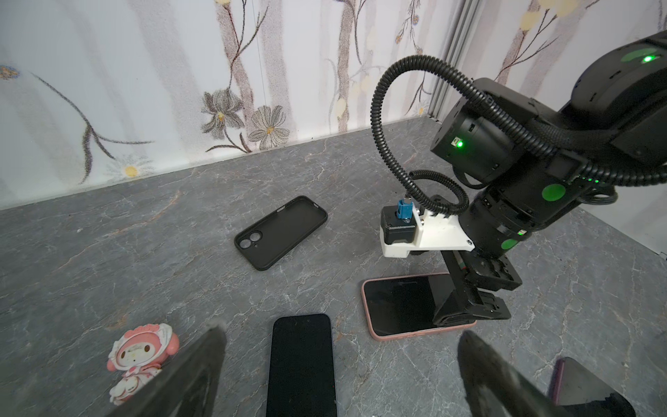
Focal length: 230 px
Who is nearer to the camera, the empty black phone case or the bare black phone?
bare black phone

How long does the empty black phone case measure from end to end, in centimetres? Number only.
15.0

